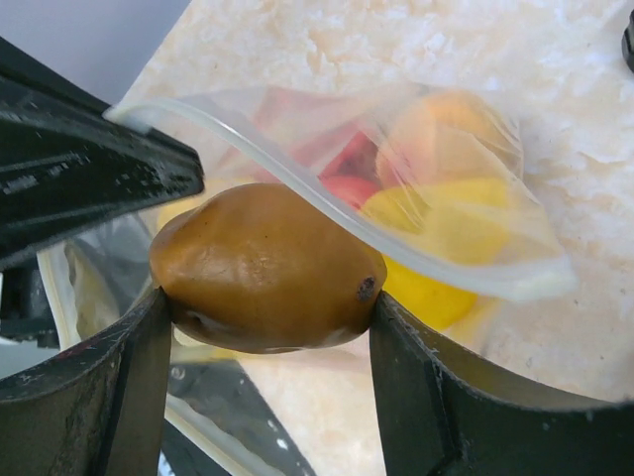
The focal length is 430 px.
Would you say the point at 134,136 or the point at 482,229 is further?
the point at 482,229

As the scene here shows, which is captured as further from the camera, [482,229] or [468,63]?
[468,63]

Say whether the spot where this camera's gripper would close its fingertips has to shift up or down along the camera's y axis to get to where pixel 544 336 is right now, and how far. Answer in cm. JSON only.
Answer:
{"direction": "down", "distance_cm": 4.4}

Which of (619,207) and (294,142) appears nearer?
(619,207)

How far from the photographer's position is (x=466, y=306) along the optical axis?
0.724 feet

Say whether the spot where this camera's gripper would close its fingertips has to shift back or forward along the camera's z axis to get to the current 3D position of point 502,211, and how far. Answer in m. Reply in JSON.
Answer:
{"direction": "forward", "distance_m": 0.082}

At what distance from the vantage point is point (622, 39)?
0.284 metres

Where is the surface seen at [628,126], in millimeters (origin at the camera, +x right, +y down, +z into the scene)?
(204, -73, 294)

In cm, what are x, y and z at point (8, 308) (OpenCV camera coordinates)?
(-22.9, 5.3, 30.0)

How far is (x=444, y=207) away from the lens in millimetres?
224

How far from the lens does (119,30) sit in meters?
0.537

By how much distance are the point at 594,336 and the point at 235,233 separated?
26.1 cm

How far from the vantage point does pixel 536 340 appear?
0.293 m

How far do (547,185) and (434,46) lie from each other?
149mm

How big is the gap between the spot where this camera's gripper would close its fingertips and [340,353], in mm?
215

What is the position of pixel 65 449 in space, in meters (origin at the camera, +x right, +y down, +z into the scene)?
(-0.039, 0.032, 0.062)

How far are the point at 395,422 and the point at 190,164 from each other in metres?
0.097

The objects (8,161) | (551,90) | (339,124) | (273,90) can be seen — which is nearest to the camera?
(8,161)

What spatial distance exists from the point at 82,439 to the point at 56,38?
1.904ft

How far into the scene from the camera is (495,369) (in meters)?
0.087

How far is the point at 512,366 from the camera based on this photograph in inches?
11.64

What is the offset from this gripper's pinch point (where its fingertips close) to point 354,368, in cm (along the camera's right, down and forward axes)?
(4.3, 8.2, 19.3)

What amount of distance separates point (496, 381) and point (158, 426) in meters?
0.085

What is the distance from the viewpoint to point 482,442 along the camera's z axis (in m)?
0.065

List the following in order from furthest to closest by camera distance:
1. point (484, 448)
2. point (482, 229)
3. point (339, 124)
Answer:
point (339, 124), point (482, 229), point (484, 448)

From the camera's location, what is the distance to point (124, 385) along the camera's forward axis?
0.086 metres

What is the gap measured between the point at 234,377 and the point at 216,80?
312 mm
